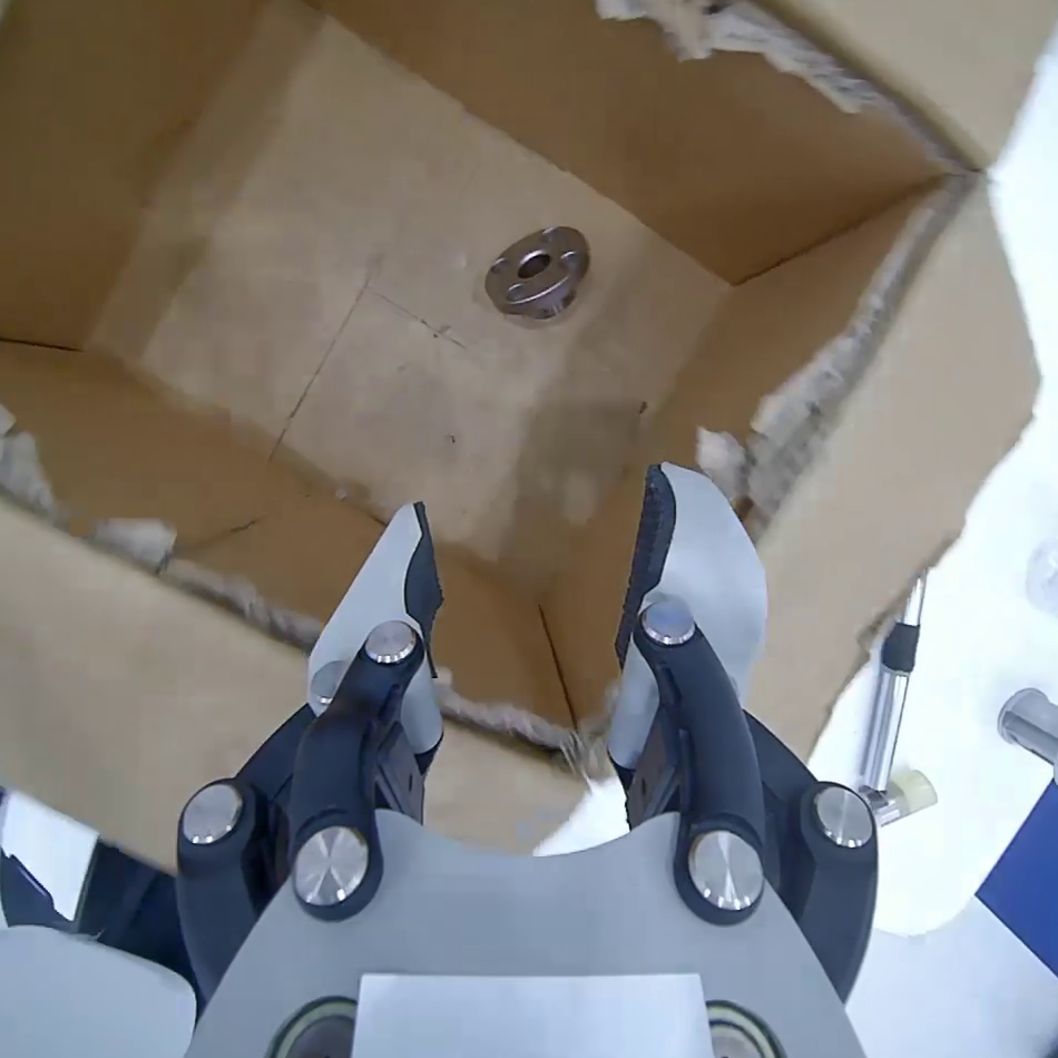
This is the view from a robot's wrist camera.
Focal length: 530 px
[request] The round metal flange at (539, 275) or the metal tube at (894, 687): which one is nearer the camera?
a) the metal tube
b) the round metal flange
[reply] b)
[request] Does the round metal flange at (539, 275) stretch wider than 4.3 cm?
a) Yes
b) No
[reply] a)
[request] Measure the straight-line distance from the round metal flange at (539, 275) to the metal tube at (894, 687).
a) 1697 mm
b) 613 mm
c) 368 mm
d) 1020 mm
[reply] c)
